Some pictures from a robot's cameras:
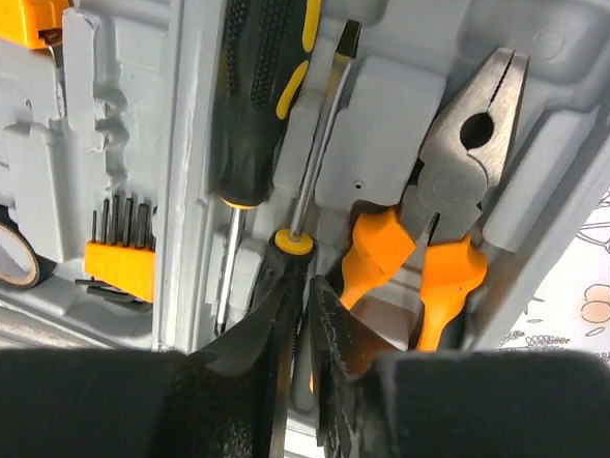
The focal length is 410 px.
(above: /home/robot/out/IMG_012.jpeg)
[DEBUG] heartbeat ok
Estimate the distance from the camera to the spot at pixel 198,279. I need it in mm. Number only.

165

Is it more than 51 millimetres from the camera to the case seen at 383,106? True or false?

true

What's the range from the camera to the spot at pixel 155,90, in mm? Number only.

145

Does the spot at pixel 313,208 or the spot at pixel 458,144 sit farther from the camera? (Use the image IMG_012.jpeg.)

spot at pixel 313,208

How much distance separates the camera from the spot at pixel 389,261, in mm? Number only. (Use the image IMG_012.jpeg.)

132

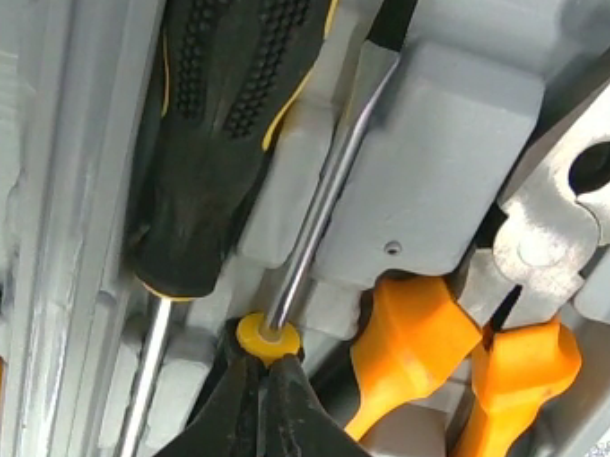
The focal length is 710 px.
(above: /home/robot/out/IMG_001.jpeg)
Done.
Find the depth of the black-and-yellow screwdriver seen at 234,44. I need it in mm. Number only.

107

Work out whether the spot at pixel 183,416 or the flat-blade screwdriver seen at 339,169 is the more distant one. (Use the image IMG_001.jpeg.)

spot at pixel 183,416

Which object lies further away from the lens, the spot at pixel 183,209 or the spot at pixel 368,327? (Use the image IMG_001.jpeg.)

spot at pixel 368,327

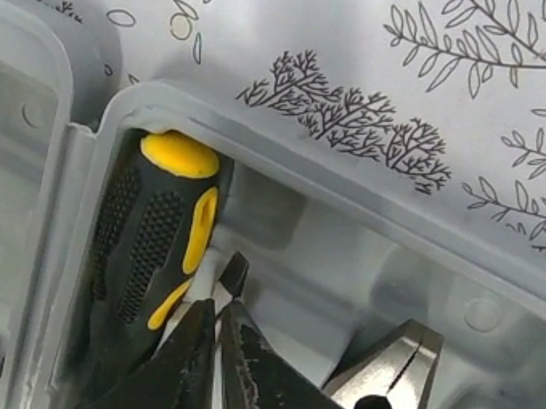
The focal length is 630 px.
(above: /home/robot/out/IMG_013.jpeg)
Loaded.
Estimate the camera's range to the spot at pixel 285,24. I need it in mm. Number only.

142

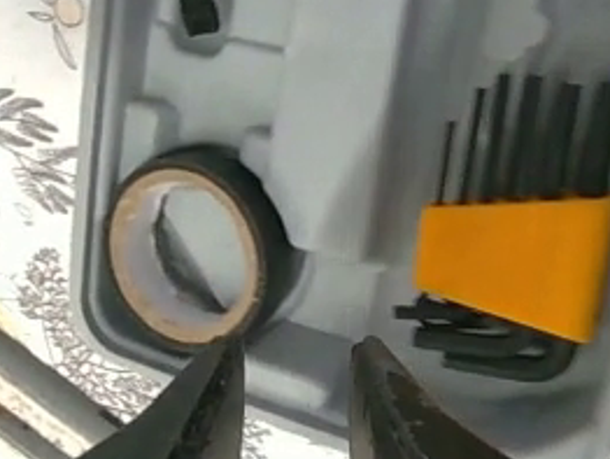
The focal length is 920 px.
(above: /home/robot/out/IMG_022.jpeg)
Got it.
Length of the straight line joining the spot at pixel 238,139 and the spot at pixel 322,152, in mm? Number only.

24

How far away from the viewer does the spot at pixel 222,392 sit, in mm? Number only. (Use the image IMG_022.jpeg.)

116

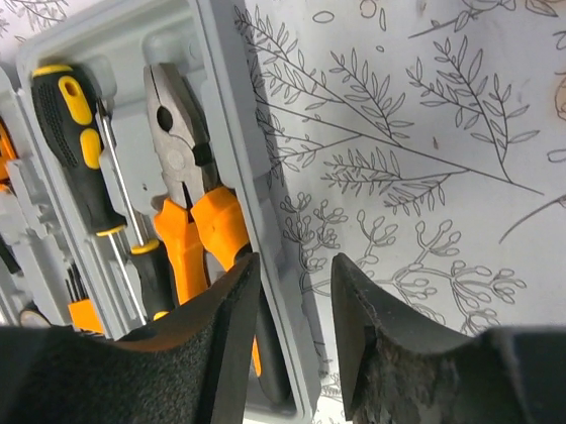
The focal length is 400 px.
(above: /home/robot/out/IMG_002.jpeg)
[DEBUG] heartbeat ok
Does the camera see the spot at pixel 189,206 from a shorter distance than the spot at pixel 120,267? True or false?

true

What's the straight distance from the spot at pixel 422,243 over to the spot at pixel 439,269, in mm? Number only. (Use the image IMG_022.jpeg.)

6

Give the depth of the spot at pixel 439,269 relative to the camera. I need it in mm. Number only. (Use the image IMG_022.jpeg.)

177

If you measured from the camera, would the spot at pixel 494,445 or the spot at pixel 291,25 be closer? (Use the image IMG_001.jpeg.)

spot at pixel 291,25

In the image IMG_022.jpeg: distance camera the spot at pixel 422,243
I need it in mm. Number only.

177

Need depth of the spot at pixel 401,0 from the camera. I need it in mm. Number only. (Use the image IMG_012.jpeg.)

121

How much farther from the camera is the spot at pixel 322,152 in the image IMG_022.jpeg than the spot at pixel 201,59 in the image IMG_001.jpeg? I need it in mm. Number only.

73

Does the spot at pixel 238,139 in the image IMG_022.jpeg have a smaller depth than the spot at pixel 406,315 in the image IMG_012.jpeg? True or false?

false

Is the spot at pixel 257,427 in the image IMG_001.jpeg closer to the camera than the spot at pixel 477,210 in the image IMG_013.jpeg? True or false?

true

